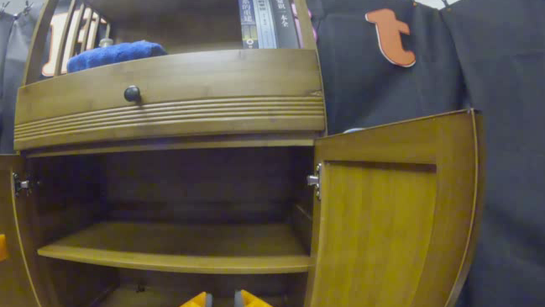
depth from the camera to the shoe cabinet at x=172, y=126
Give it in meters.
about 0.350 meters

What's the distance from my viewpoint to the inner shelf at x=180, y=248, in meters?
about 0.431 meters

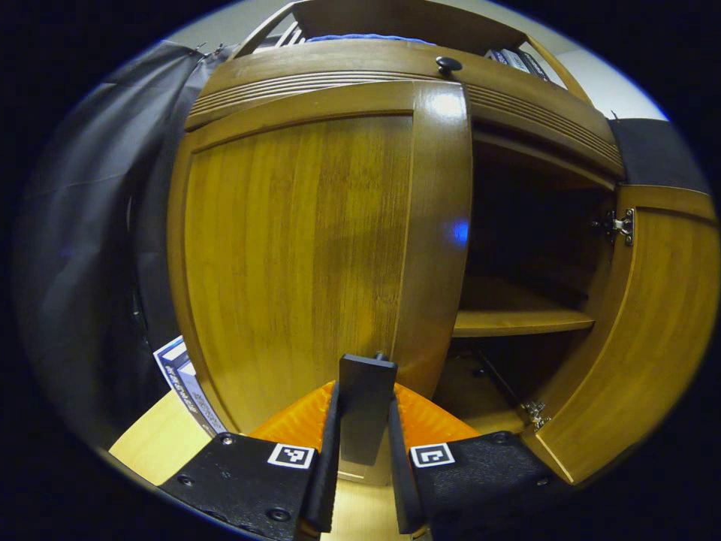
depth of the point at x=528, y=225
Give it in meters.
about 0.394 meters

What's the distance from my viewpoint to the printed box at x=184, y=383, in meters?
about 0.255 meters

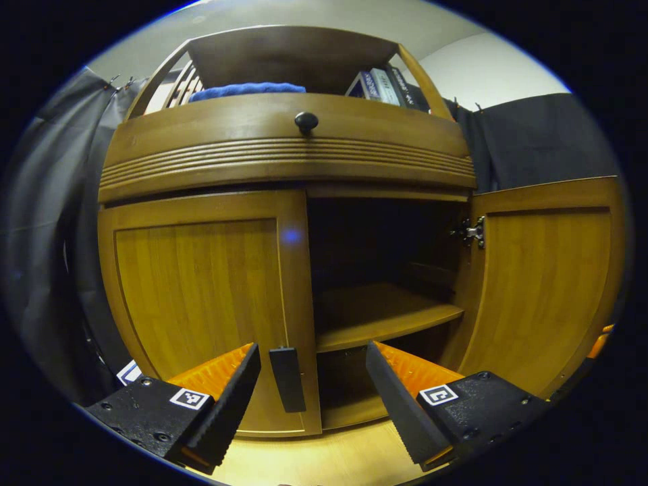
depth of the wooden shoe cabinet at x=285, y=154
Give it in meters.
about 0.209 meters

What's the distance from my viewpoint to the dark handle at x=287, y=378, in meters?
about 0.203 meters

